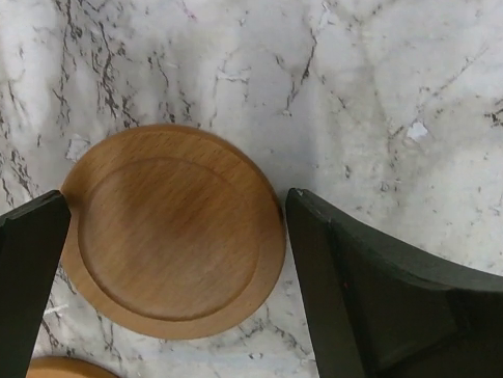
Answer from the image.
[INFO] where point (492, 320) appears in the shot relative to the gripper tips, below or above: below
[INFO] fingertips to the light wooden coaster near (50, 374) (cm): 10.6
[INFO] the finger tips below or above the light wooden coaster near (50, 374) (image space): above
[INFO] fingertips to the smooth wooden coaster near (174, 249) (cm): 2.1
